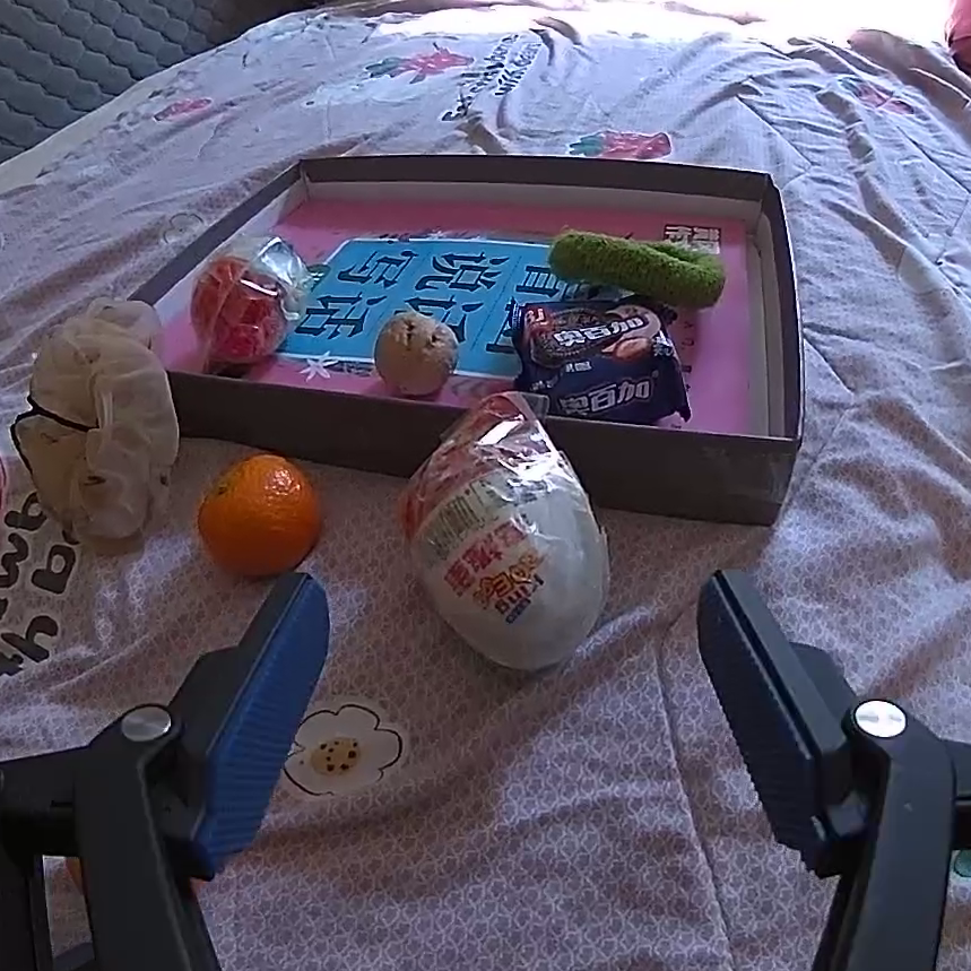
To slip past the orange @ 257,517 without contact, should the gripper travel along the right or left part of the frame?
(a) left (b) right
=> (b)
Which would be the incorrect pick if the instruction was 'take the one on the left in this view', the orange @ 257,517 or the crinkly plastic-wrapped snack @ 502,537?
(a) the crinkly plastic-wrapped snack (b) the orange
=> (a)
